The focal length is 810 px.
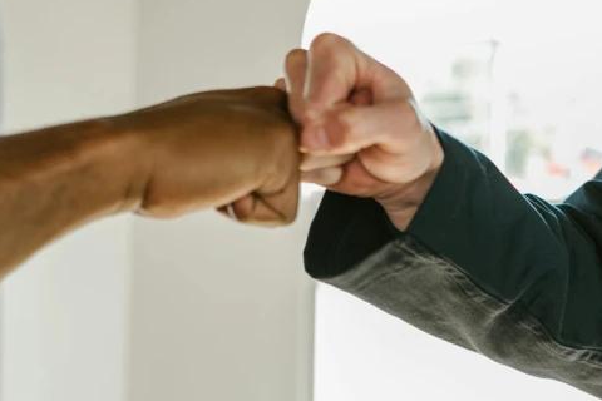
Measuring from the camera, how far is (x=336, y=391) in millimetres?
2461

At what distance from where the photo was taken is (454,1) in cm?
239

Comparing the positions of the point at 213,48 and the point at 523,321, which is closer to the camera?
the point at 523,321

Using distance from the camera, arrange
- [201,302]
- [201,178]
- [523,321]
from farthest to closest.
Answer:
1. [201,302]
2. [523,321]
3. [201,178]

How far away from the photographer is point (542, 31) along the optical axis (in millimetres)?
2284

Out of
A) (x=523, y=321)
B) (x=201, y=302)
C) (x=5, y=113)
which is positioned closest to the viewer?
(x=523, y=321)

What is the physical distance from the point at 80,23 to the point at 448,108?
42.7 inches

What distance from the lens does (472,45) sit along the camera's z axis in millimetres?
2377

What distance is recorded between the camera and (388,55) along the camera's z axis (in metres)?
2.49

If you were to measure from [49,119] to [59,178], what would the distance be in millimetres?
1904

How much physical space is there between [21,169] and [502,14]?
7.02ft

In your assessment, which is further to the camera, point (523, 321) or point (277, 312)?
point (277, 312)

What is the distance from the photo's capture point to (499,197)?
0.64 meters

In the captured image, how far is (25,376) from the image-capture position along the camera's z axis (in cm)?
216

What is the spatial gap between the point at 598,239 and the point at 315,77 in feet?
1.02

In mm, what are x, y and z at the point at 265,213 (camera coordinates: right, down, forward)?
(-25, 9, 575)

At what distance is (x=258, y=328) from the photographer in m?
2.41

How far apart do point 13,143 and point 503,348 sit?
1.49ft

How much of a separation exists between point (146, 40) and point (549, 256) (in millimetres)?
2102

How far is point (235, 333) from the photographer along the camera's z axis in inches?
96.1

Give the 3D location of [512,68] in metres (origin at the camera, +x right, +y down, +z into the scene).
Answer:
(0.61, -0.38, 2.32)

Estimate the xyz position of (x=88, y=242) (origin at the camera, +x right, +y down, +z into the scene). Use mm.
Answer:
(-610, 120, 2380)

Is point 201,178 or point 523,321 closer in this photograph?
point 201,178
